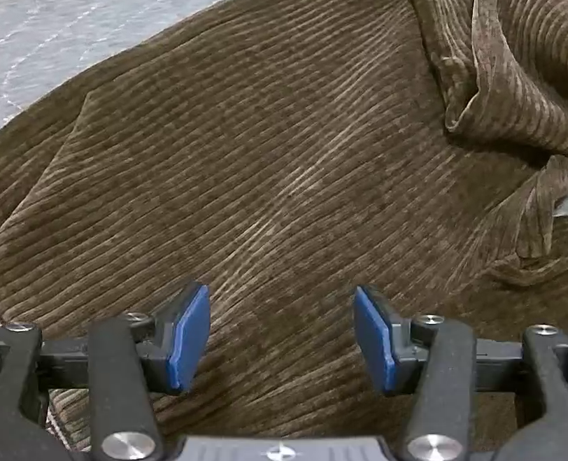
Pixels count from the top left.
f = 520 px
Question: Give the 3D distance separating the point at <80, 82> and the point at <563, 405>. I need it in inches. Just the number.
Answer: 11.4

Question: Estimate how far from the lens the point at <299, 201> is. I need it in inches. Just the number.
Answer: 10.0

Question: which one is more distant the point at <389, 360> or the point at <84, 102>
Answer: point at <84, 102>

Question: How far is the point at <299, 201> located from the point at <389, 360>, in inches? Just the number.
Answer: 6.3

